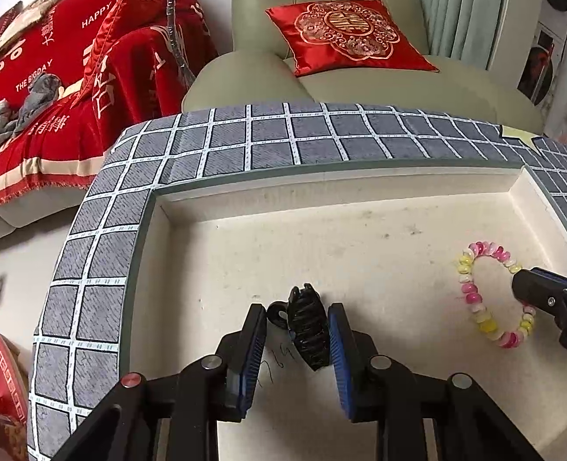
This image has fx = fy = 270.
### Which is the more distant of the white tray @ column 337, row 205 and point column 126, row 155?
point column 126, row 155

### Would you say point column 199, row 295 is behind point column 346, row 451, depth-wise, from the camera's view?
yes

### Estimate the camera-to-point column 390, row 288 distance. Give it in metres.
0.137 m

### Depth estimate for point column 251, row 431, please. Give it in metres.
0.097 m

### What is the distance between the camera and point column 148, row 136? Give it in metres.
0.247 m

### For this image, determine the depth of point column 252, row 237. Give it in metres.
0.163 m

